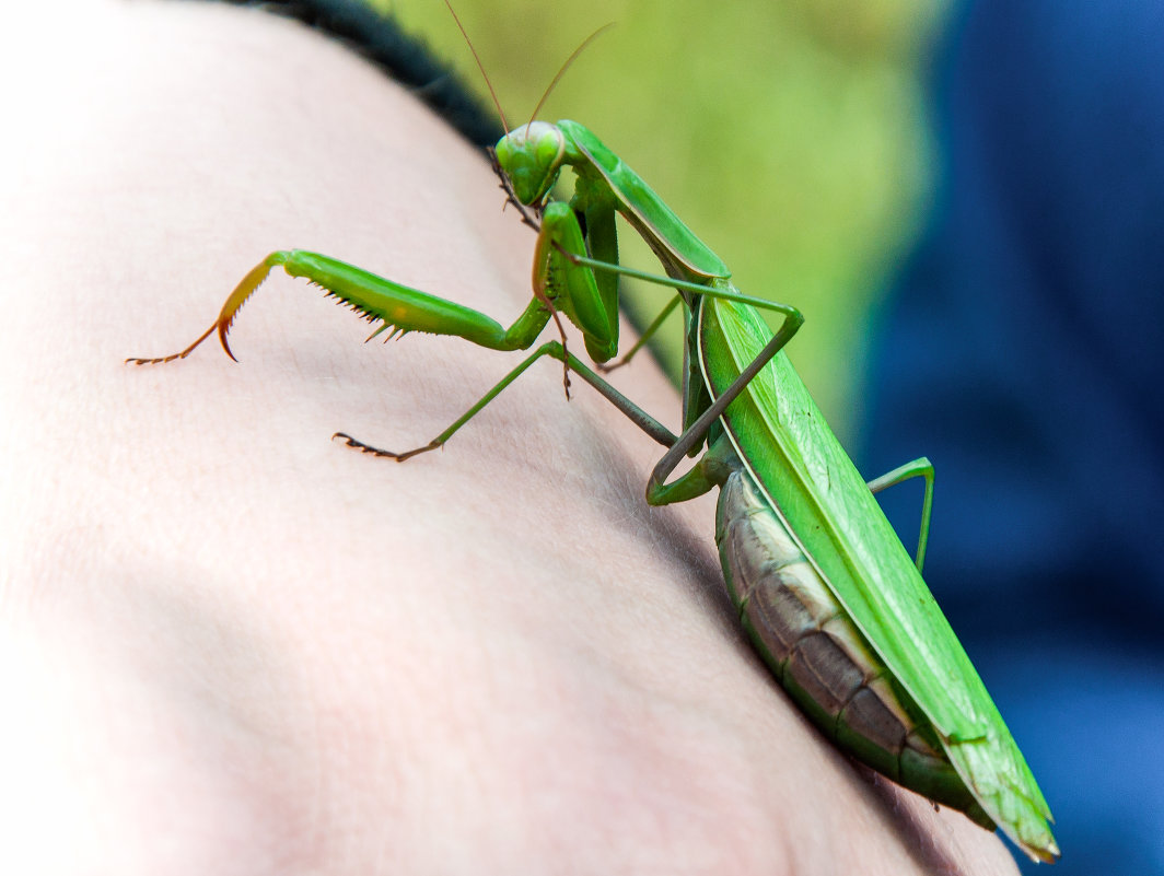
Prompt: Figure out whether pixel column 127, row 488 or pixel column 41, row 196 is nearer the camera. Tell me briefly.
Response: Pixel column 127, row 488, it seems.

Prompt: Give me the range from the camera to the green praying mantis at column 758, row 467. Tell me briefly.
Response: About 0.082 m.

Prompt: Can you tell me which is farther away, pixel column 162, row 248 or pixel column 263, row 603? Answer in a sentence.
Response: That's pixel column 162, row 248.

